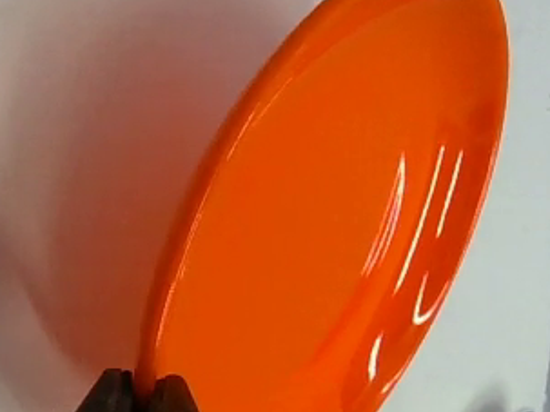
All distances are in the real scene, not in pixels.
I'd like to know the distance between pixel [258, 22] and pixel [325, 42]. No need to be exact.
5 centimetres
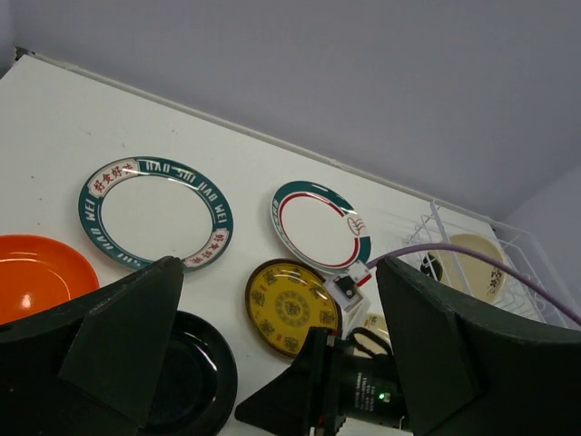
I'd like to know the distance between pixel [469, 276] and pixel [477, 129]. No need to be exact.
36 centimetres
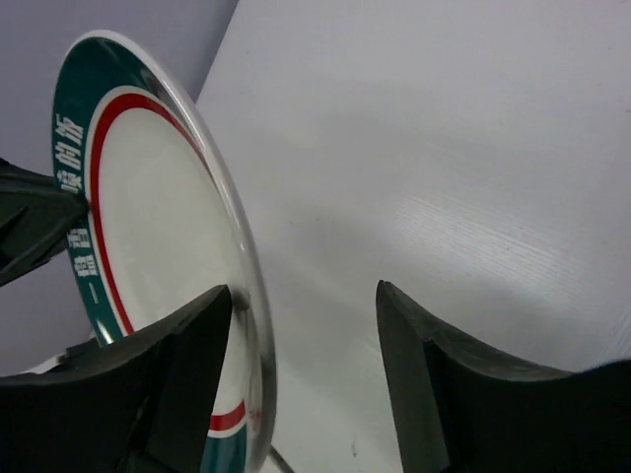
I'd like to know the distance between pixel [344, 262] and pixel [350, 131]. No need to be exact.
16 centimetres
